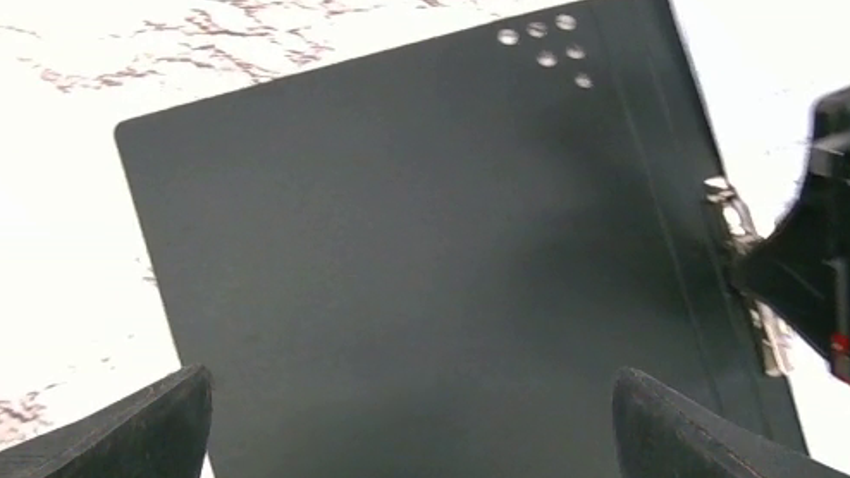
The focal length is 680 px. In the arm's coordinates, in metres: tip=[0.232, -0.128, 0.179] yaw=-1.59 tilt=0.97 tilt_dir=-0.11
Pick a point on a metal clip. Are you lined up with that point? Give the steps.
Metal clip: pixel (739, 231)
Going straight down, the gripper lands at: (379, 372)
Offset right in the image: about 0.174 m
Offset up in the image: about 0.068 m
Image right, in the arm's axes = (cos(yaw), sin(yaw)) = (cos(-1.59), sin(-1.59)) = (-0.019, -1.000)
Image up, in the arm's axes = (-sin(yaw), cos(yaw)) = (1.000, -0.019)
Move = offset right * image right + offset up * image up = 0.174 * (-0.019, -1.000) + 0.068 * (1.000, -0.019) = (0.065, -0.175) m
New position = tip + move = (0.232, -0.128) + (0.065, -0.175) = (0.297, -0.303) m
Distance to move = sqrt(0.065^2 + (-0.175)^2) = 0.187 m
Lined up (within 0.02 m)? 0.187 >= 0.02, so no
